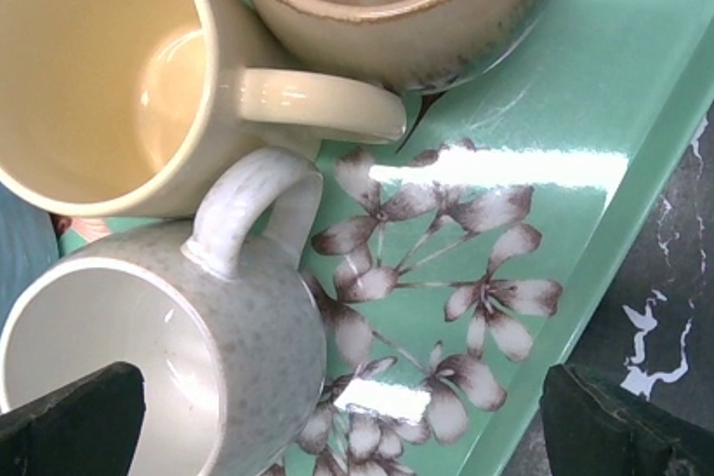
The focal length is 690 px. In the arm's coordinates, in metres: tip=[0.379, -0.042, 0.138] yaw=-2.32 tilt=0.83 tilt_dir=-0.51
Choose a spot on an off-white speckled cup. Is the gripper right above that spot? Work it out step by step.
Off-white speckled cup: at (200, 304)
Spot straight below the gripper: (425, 319)
Error right in the picture ≈ -0.050 m
Error up in the picture ≈ 0.012 m
Picture right, in the arm's axes = (cos(yaw), sin(yaw)) = (cos(-2.32), sin(-2.32)) = (-0.681, -0.732)
Picture up, in the arm's axes = (-sin(yaw), cos(yaw)) = (0.732, -0.681)
Move = error right × picture right + error up × picture up = -0.050 × (-0.681, -0.732) + 0.012 × (0.732, -0.681) = (0.043, 0.028) m
New position = tip + move = (0.379, -0.042) + (0.043, 0.028) = (0.422, -0.014) m
Length of the move = √(0.043² + 0.028²) = 0.051 m
Lined up (within 0.02 m)? 0.051 ≥ 0.02, so no
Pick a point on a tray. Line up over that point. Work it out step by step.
Tray: at (528, 174)
Spot straight below the gripper: (425, 319)
Error right in the picture ≈ 0.037 m
Error up in the picture ≈ 0.055 m
Picture right, in the arm's axes = (cos(yaw), sin(yaw)) = (cos(-2.32), sin(-2.32)) = (-0.681, -0.732)
Picture up, in the arm's axes = (-sin(yaw), cos(yaw)) = (0.732, -0.681)
Move = error right × picture right + error up × picture up = 0.037 × (-0.681, -0.732) + 0.055 × (0.732, -0.681) = (0.015, -0.065) m
New position = tip + move = (0.379, -0.042) + (0.015, -0.065) = (0.394, -0.107) m
Length of the move = √(0.015² + (-0.065)²) = 0.067 m
Already lined up (within 0.02 m)? 0.067 ≥ 0.02, so no
